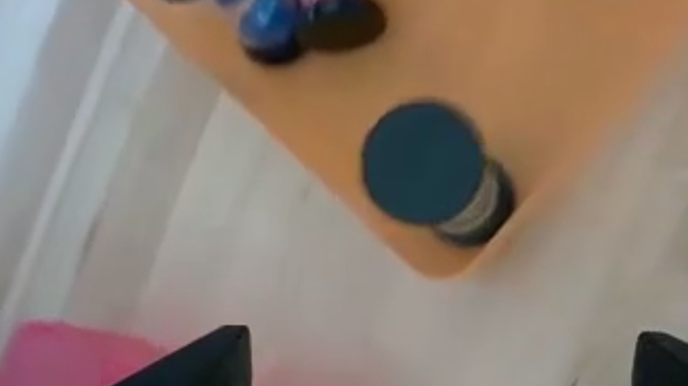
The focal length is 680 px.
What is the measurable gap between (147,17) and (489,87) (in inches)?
8.58

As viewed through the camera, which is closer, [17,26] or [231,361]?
[231,361]

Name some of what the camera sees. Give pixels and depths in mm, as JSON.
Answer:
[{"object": "orange tray", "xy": [619, 1], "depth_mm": 328}]

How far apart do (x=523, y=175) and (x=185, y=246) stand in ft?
0.633

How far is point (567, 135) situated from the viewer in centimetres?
32.6

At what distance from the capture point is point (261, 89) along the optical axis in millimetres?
391

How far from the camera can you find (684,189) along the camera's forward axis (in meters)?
0.302

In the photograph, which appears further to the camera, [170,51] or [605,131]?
[170,51]

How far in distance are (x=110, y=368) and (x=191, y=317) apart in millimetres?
54

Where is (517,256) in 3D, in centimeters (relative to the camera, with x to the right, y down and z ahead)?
(8.4, 3.1, 32.4)

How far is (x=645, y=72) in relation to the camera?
0.318 m

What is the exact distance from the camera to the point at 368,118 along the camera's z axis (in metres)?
0.365

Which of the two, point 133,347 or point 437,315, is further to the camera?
point 133,347

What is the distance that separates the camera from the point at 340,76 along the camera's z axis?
375 mm

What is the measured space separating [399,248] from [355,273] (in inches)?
1.08

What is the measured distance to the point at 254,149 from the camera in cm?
38.7

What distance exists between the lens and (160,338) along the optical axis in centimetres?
38.8

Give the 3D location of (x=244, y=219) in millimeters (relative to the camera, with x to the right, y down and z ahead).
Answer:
(-55, 15, 382)
